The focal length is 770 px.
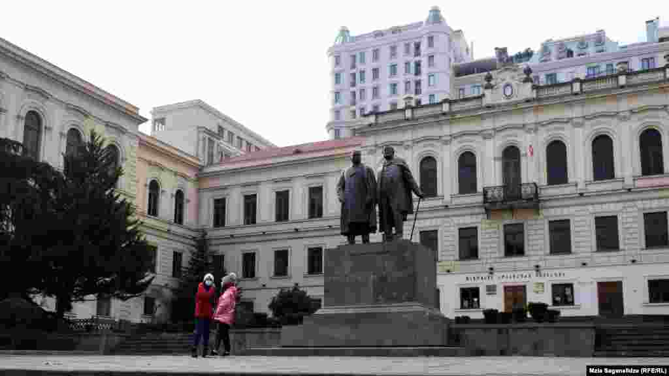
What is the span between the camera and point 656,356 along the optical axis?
57.8 ft

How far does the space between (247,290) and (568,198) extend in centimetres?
1996

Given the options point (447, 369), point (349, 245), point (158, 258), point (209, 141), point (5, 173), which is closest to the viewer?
point (447, 369)

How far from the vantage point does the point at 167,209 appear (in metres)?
46.8

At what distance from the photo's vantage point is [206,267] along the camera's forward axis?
1807 inches

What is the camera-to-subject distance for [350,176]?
52.4 feet

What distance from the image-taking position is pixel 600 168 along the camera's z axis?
38.0 metres

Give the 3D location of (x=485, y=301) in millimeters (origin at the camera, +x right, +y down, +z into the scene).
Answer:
(7555, 5662, 38562)

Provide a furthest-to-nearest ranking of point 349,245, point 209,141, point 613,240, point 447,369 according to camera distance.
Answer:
point 209,141, point 613,240, point 349,245, point 447,369

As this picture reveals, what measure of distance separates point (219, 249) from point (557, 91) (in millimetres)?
22558

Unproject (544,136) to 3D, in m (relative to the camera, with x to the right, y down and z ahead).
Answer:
(10.67, -2.64, 39.22)

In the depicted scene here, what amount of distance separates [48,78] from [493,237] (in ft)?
76.6

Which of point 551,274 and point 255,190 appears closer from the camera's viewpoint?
point 551,274

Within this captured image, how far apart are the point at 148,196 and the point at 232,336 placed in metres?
26.2

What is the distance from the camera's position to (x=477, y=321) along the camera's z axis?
3478 cm

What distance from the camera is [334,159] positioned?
4606 centimetres

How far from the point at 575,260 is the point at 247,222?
20.5m

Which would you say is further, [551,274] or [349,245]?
[551,274]

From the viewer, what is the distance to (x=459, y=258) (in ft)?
131

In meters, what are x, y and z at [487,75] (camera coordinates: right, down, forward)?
(8.01, -5.92, 40.53)

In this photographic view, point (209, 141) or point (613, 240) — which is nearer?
point (613, 240)

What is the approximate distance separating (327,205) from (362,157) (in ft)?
12.4

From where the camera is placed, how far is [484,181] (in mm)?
40312
